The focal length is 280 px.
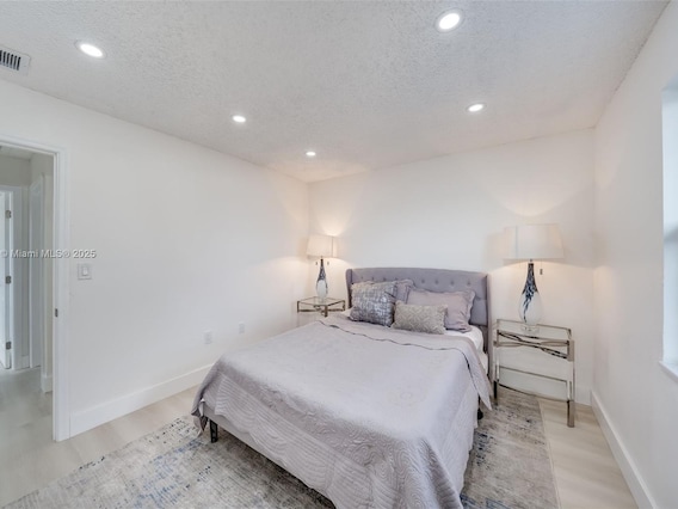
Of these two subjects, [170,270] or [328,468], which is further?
[170,270]

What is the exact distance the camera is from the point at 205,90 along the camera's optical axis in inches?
72.7

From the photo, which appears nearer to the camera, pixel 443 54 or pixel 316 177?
pixel 443 54

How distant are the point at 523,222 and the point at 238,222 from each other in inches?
118

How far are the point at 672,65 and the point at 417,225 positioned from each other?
85.3 inches

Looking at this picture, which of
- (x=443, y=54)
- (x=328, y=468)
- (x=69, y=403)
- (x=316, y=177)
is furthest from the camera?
(x=316, y=177)

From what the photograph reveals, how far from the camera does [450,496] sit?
1.16 metres

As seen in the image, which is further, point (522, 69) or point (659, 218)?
point (522, 69)

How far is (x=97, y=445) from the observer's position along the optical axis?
1.85 meters

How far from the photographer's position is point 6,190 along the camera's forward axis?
2.80 m

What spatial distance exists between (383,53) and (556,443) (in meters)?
2.77

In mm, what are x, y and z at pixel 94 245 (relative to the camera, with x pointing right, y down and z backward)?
(-1939, -72, -2082)

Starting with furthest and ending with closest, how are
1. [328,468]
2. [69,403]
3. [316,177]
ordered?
1. [316,177]
2. [69,403]
3. [328,468]

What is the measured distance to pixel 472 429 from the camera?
5.72 ft

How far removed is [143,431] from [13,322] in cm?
237

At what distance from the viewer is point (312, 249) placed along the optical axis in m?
3.77

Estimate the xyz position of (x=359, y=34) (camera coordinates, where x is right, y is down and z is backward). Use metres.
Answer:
(0.10, -1.12, -1.41)

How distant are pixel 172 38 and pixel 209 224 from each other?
1770 mm

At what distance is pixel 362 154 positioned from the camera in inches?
122

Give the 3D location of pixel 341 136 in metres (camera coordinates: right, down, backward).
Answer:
(0.01, -1.11, -2.63)

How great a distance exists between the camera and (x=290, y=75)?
172 centimetres

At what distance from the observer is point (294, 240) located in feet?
13.2

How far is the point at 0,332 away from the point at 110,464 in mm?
3015
